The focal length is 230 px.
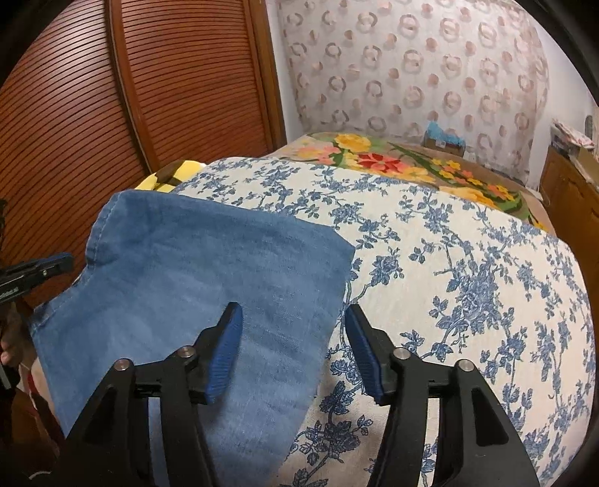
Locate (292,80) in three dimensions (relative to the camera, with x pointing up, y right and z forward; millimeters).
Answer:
(1547, -6, 1714)

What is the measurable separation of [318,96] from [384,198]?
1.965m

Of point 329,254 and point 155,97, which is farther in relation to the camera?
point 155,97

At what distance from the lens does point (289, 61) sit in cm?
158.3

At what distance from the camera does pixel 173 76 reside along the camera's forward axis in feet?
1.952

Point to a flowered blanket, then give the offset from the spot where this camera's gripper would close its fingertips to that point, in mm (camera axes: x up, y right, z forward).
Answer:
(393, 161), offset (448, 475, 836)

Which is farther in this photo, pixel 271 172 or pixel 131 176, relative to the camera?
pixel 131 176

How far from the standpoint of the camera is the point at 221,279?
14.9 cm

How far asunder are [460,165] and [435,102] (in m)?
0.806

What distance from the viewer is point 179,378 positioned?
62 millimetres

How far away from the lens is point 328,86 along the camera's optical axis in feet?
5.309

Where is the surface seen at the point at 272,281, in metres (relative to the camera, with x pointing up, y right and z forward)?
(-0.020, -0.013, 0.140)

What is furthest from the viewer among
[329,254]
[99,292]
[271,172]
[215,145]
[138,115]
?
[215,145]

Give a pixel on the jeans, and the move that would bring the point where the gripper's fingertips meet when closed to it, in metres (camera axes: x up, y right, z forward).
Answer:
(195, 277), offset (0.015, -0.072, 0.027)

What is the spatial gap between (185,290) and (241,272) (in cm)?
4.8

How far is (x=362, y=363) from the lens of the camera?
3.23 inches

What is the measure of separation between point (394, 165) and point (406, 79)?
1061 mm

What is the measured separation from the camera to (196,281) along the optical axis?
15.4cm

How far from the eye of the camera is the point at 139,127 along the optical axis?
57.8 centimetres
